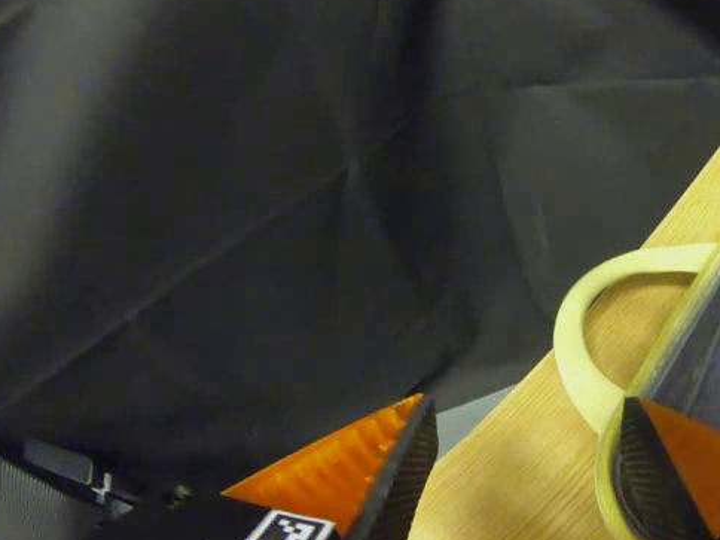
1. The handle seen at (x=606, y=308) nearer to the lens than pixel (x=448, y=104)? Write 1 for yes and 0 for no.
1
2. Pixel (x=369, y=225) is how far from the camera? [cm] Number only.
68.0
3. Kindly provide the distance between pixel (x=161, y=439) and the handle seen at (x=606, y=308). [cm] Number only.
74.4
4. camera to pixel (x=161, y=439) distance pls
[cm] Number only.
72.0
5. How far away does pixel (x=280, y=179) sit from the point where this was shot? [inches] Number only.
23.4
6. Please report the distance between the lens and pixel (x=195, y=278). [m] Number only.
0.615
